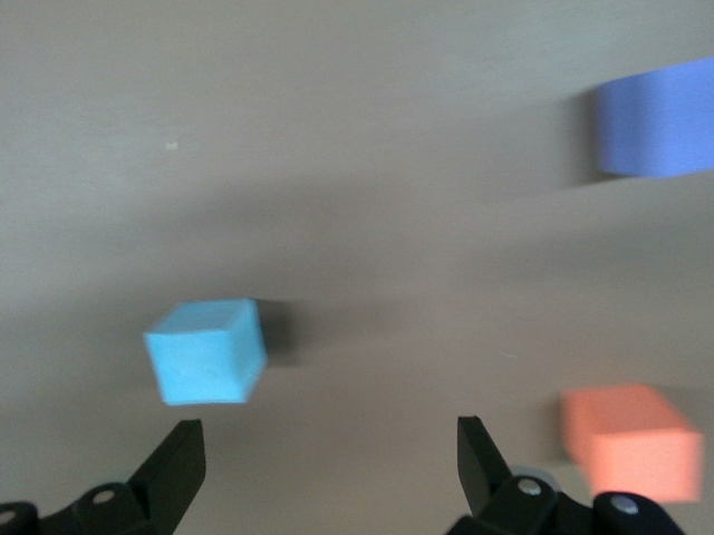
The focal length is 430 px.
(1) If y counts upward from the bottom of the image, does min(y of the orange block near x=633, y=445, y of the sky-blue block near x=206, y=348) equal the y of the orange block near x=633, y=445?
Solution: yes
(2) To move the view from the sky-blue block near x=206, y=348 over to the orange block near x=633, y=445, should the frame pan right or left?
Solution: right
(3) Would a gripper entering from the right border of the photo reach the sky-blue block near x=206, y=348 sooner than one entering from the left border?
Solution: no
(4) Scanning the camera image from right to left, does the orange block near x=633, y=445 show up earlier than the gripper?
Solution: yes
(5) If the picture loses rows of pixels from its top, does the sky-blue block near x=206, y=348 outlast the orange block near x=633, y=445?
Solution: no
